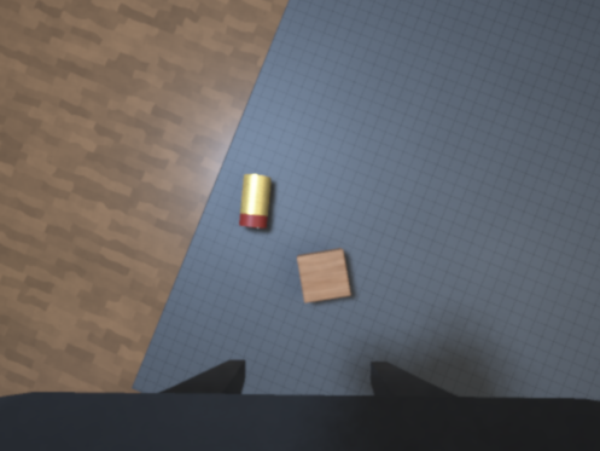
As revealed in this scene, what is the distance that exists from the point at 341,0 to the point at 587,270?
1.460 ft

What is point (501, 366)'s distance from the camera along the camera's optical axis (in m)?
0.441

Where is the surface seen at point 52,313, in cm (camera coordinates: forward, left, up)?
(125.1, 82.8, -29.3)

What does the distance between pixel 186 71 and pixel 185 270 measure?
983mm

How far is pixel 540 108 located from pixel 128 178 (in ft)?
3.867

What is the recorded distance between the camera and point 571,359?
1.433ft

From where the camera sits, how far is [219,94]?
1222 millimetres

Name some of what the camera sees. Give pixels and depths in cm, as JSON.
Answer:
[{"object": "block", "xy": [324, 275], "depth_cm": 41.8}, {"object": "battery", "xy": [255, 201], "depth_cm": 42.6}]

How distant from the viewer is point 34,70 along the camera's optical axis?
4.129 feet

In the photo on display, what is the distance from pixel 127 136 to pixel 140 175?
5.61 inches

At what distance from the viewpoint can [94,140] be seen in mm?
1245

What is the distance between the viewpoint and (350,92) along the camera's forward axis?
0.453 m

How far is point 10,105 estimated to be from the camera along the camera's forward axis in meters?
1.263

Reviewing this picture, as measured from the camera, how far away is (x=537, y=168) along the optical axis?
0.439 meters

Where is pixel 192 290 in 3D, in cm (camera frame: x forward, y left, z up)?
(46.3, 13.4, -8.1)
